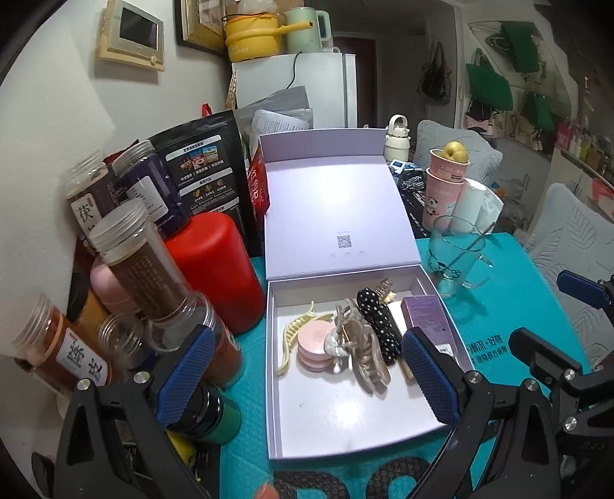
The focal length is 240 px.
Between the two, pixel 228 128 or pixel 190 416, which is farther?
pixel 228 128

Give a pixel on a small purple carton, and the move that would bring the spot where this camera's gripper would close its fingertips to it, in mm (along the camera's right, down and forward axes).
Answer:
(428, 318), offset (144, 34, 113)

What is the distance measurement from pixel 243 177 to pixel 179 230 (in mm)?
140

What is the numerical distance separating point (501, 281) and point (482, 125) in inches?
67.12

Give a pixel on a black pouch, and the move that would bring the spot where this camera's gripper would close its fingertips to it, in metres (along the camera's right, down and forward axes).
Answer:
[207, 180], offset (-0.140, -0.149, 0.173)

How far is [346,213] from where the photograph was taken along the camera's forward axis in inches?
13.54

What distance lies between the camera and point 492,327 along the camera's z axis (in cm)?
27.1

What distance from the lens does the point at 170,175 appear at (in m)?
0.263

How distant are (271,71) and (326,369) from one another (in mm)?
987

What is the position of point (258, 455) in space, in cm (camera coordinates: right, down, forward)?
(-5.1, 21.3, 18.8)

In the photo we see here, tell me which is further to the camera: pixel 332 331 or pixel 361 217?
pixel 361 217

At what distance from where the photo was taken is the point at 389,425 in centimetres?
20.3

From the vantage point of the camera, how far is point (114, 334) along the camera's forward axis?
7.18 inches

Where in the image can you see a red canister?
[215, 268]

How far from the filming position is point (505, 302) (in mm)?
299

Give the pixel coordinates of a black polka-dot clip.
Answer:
(378, 326)

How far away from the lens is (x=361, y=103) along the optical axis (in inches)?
119.37

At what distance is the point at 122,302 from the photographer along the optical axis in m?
0.197

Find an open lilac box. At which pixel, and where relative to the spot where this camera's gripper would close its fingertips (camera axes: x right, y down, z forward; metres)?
(345, 422), offset (0.044, 0.145, 0.082)

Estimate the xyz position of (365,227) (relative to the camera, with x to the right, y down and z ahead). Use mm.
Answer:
(88, -48, 334)

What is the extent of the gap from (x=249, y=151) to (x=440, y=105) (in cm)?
206.1

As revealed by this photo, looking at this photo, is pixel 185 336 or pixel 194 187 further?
pixel 194 187

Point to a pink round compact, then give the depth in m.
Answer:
(313,341), 0.258 m
